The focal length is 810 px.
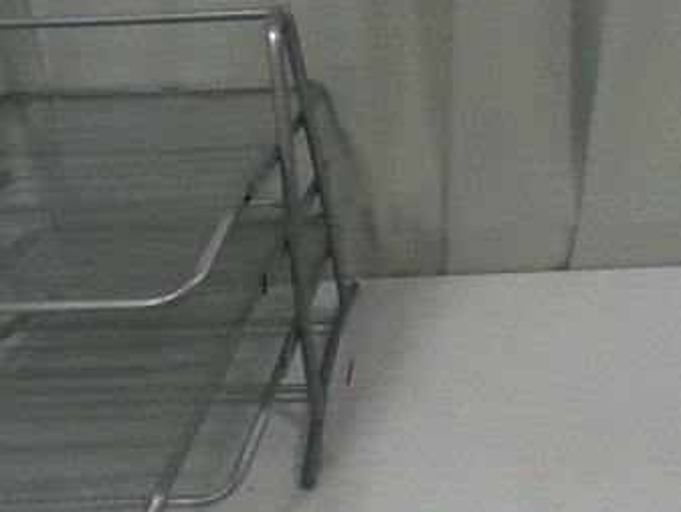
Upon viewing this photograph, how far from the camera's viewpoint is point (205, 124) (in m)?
0.671

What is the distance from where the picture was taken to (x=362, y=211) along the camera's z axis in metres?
0.731

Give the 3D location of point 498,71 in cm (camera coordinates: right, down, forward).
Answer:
(12.7, -14.7, 65.4)

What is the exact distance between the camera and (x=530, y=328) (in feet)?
2.158

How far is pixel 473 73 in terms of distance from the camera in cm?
65.5

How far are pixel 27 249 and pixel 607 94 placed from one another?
0.448 m

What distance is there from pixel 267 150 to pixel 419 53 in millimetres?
200

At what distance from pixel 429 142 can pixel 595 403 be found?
266mm

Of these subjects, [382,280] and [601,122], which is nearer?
[601,122]

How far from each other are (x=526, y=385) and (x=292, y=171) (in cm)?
23.2

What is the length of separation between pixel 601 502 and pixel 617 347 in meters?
0.187

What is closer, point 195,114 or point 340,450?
point 340,450

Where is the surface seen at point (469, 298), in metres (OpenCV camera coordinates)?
(0.116, 0.038, 0.716)

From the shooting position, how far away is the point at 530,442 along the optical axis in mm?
522

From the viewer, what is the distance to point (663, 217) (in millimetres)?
710

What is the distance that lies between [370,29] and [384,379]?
0.895 feet

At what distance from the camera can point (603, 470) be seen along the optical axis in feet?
1.602

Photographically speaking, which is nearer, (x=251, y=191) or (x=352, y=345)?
(x=251, y=191)

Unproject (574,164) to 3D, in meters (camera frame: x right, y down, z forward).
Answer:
(0.203, -0.079, 0.690)

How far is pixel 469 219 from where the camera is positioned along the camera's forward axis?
2.367 ft

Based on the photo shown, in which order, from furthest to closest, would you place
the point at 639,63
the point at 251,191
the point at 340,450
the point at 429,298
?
the point at 429,298 → the point at 639,63 → the point at 340,450 → the point at 251,191

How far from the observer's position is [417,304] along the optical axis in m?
0.713

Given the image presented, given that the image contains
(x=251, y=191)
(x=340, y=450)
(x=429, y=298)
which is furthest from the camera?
(x=429, y=298)
